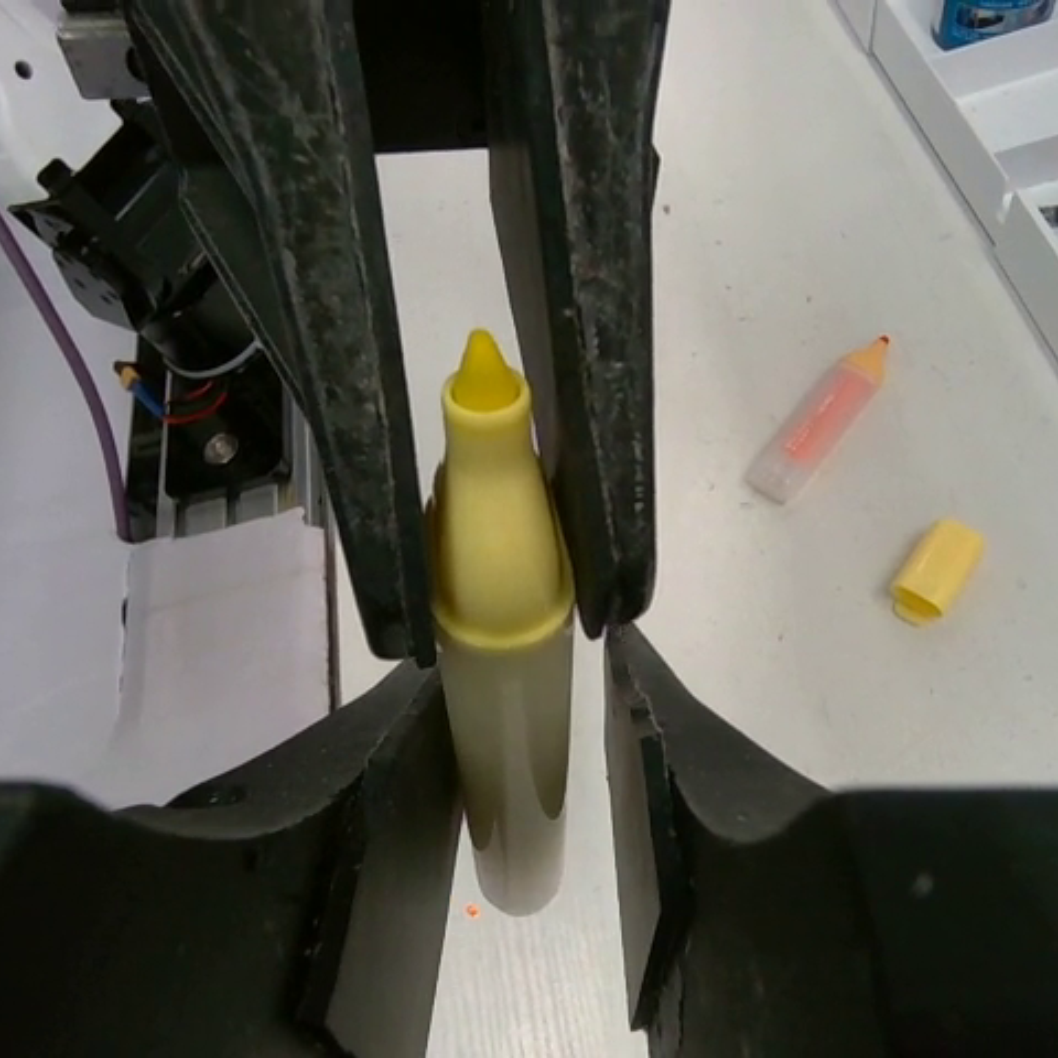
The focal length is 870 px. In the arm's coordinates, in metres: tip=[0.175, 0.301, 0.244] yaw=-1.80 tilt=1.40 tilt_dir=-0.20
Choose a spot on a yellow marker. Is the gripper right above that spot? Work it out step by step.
Yellow marker: pixel (501, 596)
Spot straight below the gripper: (541, 637)
Offset right in the picture ≈ 0.011 m, after correcting for the viewing angle (in raw pixels, the point is left of the landing spot)
Offset up in the picture ≈ -0.024 m, after correcting for the viewing angle (in raw pixels, the point is above the landing spot)
Picture right, in the arm's axes = (cos(yaw), sin(yaw)) = (cos(-1.80), sin(-1.80)) = (-0.227, -0.974)
Picture up, in the arm's axes = (-sin(yaw), cos(yaw)) = (0.974, -0.227)
Move = offset right × picture right + offset up × picture up = 0.011 × (-0.227, -0.974) + (-0.024) × (0.974, -0.227) = (-0.026, -0.005) m
New position = tip + move = (0.175, 0.301) + (-0.026, -0.005) = (0.149, 0.296) m
Distance to move = √((-0.026)² + (-0.005)²) = 0.026 m
Lined up (within 0.02 m)? 0.026 ≥ 0.02, so no
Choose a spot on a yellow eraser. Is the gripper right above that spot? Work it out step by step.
Yellow eraser: pixel (926, 585)
Spot straight below the gripper: (541, 637)
Offset right in the picture ≈ 0.119 m
Offset up in the picture ≈ 0.101 m
Picture right, in the arm's axes = (cos(yaw), sin(yaw)) = (cos(-1.80), sin(-1.80)) = (-0.227, -0.974)
Picture up, in the arm's axes = (-sin(yaw), cos(yaw)) = (0.974, -0.227)
Move = offset right × picture right + offset up × picture up = 0.119 × (-0.227, -0.974) + 0.101 × (0.974, -0.227) = (0.071, -0.139) m
New position = tip + move = (0.175, 0.301) + (0.071, -0.139) = (0.246, 0.162) m
Distance to move = √(0.071² + (-0.139)²) = 0.156 m
Lined up (within 0.02 m)? 0.156 ≥ 0.02, so no
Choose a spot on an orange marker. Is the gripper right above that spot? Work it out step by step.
Orange marker: pixel (838, 395)
Spot straight below the gripper: (541, 637)
Offset right in the picture ≈ 0.097 m
Offset up in the picture ≈ 0.201 m
Picture right, in the arm's axes = (cos(yaw), sin(yaw)) = (cos(-1.80), sin(-1.80)) = (-0.227, -0.974)
Picture up, in the arm's axes = (-sin(yaw), cos(yaw)) = (0.974, -0.227)
Move = offset right × picture right + offset up × picture up = 0.097 × (-0.227, -0.974) + 0.201 × (0.974, -0.227) = (0.174, -0.140) m
New position = tip + move = (0.175, 0.301) + (0.174, -0.140) = (0.349, 0.161) m
Distance to move = √(0.174² + (-0.140)²) = 0.223 m
Lined up (within 0.02 m)? 0.223 ≥ 0.02, so no
